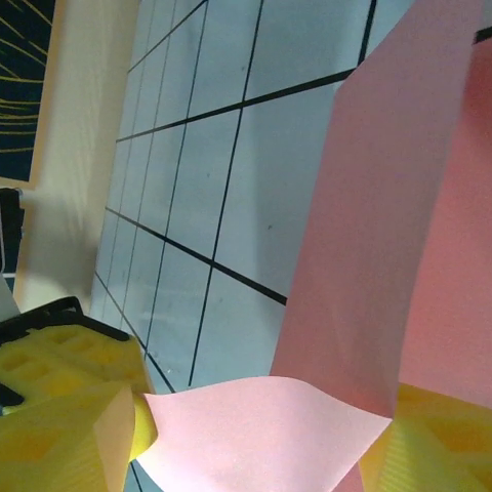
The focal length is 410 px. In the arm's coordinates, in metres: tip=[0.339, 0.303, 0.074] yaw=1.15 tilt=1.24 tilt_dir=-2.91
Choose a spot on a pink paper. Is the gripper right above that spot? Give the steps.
Pink paper: pixel (482, 335)
Spot straight below the gripper: (418, 399)
Error right in the image: about 0.024 m
Error up in the image: about 0.015 m
Image right, in the arm's axes = (cos(yaw), sin(yaw)) = (cos(1.15), sin(1.15)) = (0.408, 0.913)
Image up, in the arm's axes = (-sin(yaw), cos(yaw)) = (-0.913, 0.408)
Move = error right * image right + error up * image up = 0.024 * (0.408, 0.913) + 0.015 * (-0.913, 0.408) = (-0.004, 0.028) m
New position = tip + move = (0.339, 0.303) + (-0.004, 0.028) = (0.335, 0.331) m
Length of the move = sqrt((-0.004)^2 + 0.028^2) = 0.028 m
Lined up (within 0.02 m)? 0.028 >= 0.02, so no
